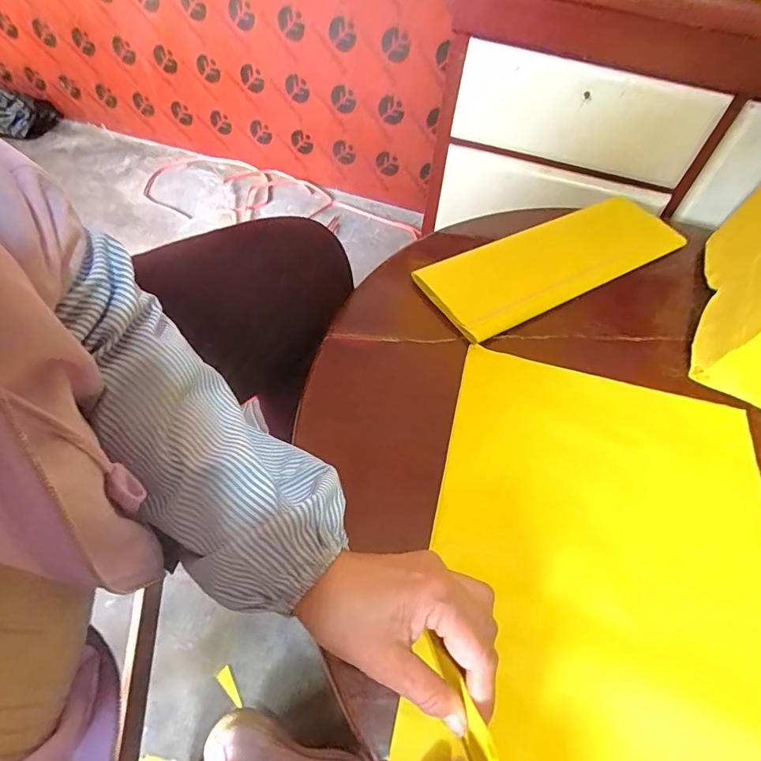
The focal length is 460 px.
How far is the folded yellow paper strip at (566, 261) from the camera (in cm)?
55.3
